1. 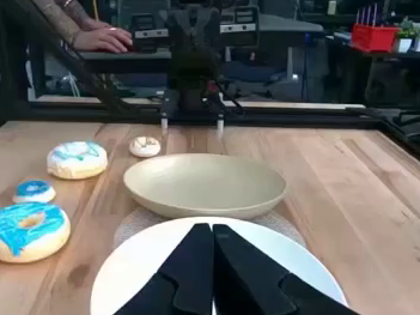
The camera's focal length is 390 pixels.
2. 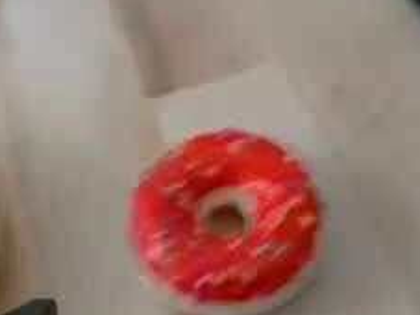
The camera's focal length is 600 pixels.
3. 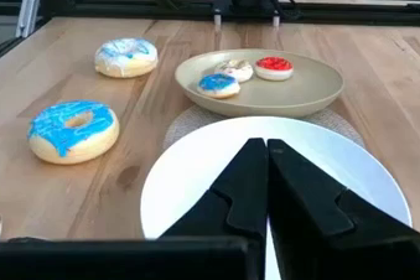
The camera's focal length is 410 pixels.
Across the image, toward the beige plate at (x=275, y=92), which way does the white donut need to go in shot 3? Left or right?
right
